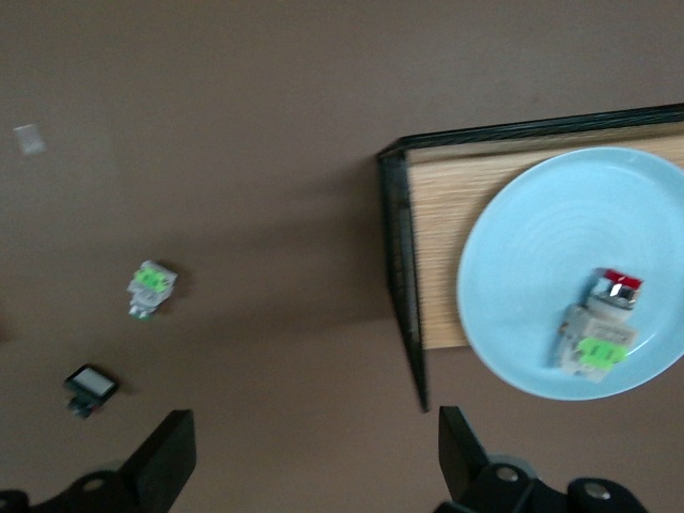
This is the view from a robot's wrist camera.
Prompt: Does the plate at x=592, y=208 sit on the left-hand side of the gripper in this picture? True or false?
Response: false

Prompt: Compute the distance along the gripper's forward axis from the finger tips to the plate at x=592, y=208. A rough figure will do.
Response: 0.13 meters

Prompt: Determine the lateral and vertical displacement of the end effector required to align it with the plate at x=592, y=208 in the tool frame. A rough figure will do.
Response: right: 0.18 meters, up: 0.09 meters

